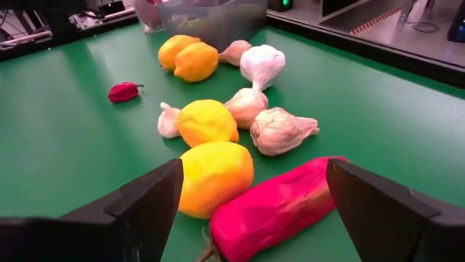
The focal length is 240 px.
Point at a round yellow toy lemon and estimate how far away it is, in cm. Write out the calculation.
Pixel: (216, 162)
Edge pixels: (216, 142), (216, 207)
Apparent size = 207 - 142 = 65 px
True size ≈ 4.8 cm
Distance = focal length * true size / apparent size = 240 * 4.8 / 65 = 17.7 cm
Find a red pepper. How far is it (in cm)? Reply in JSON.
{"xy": [125, 91], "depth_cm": 32.8}
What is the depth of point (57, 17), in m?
0.530
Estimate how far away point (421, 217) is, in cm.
6.1
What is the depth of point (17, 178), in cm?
24.5
